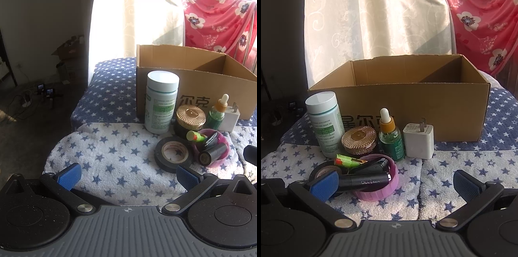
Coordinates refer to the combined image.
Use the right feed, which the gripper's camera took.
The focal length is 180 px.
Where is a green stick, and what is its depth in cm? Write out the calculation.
Position in the image: (347, 162)
Opposite edges: (334, 159), (360, 165)
Apparent size = √((360 - 334)² + (165 - 159)²) = 27 px
Physical size ≈ 3.2 cm
Depth = focal length × physical size / apparent size = 180 × 3.2 / 27 = 21.3 cm
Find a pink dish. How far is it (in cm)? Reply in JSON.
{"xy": [383, 193], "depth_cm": 18.7}
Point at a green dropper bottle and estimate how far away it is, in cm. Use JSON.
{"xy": [391, 139], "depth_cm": 21.5}
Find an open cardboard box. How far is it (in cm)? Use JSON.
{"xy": [422, 111], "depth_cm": 23.9}
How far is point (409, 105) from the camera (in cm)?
23.9
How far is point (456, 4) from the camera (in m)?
1.275
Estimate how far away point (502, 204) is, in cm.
7.3
